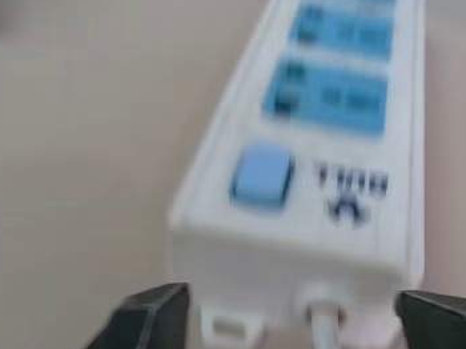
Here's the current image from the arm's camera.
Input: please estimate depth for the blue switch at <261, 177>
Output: 128 millimeters, roughly.
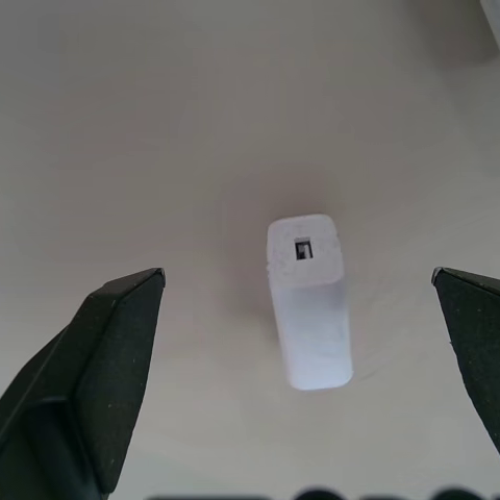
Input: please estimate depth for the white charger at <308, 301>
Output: 113 millimeters, roughly.
